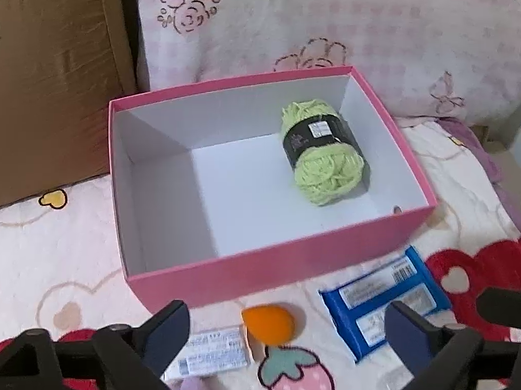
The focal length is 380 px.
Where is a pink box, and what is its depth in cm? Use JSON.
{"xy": [216, 222], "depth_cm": 41.9}
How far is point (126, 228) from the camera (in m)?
0.322
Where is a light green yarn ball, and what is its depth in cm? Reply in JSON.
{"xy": [326, 173], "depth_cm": 39.3}
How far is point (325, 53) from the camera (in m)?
0.417
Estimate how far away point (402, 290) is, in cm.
38.5
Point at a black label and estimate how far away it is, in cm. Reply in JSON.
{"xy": [320, 129], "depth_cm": 41.0}
